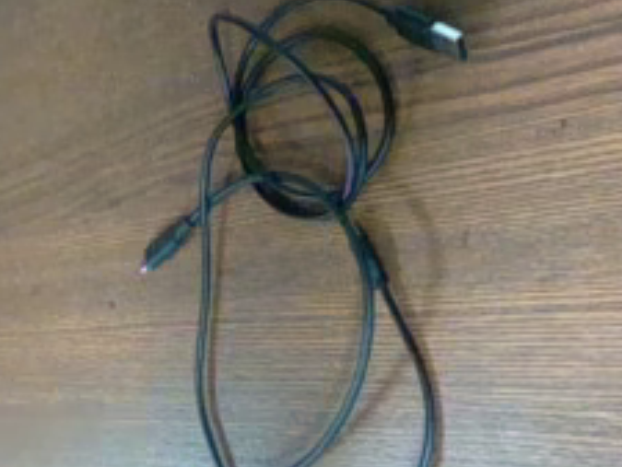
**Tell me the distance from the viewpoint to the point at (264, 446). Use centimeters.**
39.8cm

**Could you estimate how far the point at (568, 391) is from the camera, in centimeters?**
31.0cm

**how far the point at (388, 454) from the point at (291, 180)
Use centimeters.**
11.6cm

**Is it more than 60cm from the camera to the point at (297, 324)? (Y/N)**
N

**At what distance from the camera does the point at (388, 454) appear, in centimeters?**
35.7cm

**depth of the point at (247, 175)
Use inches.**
15.4in

